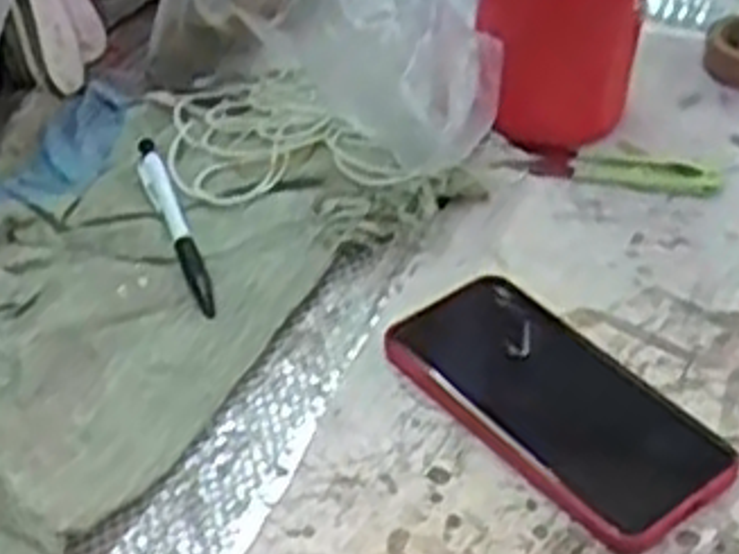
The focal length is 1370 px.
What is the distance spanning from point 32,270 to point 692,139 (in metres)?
0.395

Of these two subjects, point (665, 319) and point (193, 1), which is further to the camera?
point (193, 1)

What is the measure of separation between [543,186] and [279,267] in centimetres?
17.5

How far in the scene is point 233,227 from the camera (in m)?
0.711

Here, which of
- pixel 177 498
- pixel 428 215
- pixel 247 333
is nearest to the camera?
pixel 177 498

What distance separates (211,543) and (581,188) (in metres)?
0.312

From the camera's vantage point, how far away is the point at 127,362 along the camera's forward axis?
64.3 cm

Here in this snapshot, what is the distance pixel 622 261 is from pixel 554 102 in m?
0.145

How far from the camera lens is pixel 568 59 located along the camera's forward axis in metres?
0.795

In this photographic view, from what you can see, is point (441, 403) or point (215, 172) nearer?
point (441, 403)

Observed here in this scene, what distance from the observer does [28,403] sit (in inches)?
24.25

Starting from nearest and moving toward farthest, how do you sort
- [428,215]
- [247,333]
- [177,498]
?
[177,498], [247,333], [428,215]

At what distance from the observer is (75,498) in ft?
1.859

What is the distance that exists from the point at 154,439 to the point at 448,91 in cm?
24.5

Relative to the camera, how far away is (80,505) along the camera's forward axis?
561 mm

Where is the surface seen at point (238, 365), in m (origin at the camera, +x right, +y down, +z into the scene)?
(-0.061, 0.041, 0.638)

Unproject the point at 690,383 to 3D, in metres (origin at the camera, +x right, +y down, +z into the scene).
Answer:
(0.150, 0.050, 0.638)

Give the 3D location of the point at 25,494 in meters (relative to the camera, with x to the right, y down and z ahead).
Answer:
(-0.140, 0.088, 0.563)

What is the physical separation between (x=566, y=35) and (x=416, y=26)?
8.6 centimetres

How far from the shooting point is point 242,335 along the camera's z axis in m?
0.652

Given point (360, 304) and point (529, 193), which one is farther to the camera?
point (529, 193)

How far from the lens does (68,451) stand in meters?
0.598

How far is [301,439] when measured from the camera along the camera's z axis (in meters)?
0.615
